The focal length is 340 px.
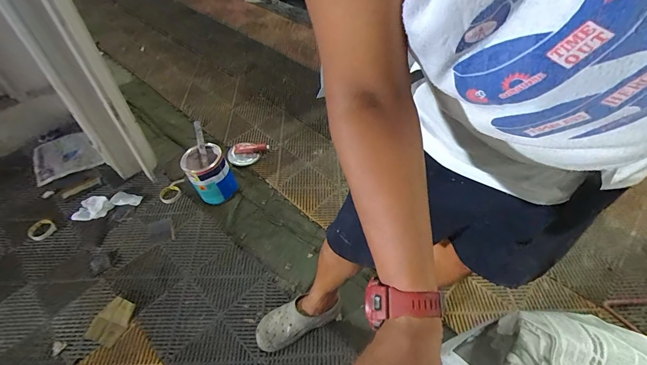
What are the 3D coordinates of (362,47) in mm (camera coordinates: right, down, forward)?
(33, -115, 286)

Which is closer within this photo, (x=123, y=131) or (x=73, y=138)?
(x=123, y=131)

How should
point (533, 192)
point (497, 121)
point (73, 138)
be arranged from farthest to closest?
point (73, 138) → point (533, 192) → point (497, 121)

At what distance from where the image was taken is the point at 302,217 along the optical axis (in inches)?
55.89

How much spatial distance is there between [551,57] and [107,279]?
139.9 cm

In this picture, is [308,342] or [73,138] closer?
[308,342]

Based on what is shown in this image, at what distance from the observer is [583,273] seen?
121.6 centimetres

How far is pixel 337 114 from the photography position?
33.3cm

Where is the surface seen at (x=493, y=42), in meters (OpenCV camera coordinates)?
(0.131, -0.108, 0.258)

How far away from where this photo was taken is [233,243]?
1.326 meters

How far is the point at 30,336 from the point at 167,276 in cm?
41.9

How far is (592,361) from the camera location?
1.248 ft

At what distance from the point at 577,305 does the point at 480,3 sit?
1.309 metres

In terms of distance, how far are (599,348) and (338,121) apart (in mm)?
403

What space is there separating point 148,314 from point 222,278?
0.254 m

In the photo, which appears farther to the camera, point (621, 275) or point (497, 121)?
point (621, 275)

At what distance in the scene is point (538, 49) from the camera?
231 mm

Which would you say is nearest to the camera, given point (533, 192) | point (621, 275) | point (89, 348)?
point (533, 192)

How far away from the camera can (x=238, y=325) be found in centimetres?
110.3

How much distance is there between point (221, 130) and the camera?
1.768 metres

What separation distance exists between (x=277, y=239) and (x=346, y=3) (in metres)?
1.167

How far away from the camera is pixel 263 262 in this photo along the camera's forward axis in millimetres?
1277

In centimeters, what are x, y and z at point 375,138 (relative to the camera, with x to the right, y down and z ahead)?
(4.9, -4.2, 32.0)
